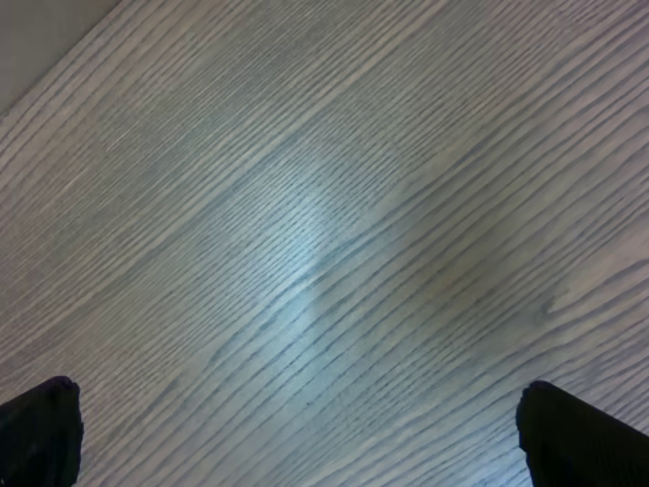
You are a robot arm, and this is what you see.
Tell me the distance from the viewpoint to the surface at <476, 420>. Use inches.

The surface at <476, 420> sits about 12.1 inches away.

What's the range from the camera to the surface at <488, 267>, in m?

Somewhere near 0.307 meters.

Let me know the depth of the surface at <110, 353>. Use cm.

Estimated at 33.4 centimeters.

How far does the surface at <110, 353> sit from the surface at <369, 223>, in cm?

Around 22.3 centimeters.

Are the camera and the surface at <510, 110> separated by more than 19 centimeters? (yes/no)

yes

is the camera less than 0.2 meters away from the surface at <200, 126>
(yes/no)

no

